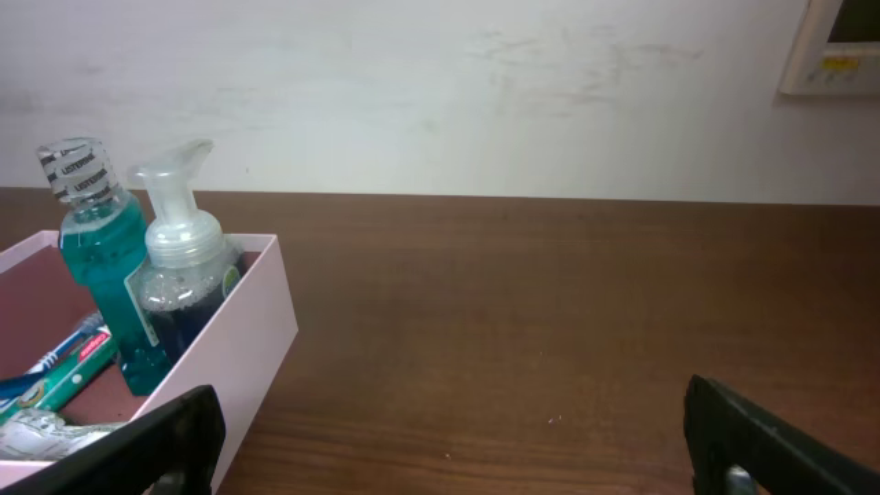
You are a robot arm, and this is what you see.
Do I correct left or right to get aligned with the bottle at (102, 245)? Left
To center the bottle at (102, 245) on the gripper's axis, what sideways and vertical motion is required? Left 19.9 centimetres, down 3.8 centimetres
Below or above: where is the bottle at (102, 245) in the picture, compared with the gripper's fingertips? Above
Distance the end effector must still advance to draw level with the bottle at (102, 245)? 16.6 centimetres
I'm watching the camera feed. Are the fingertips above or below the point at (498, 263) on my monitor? Below
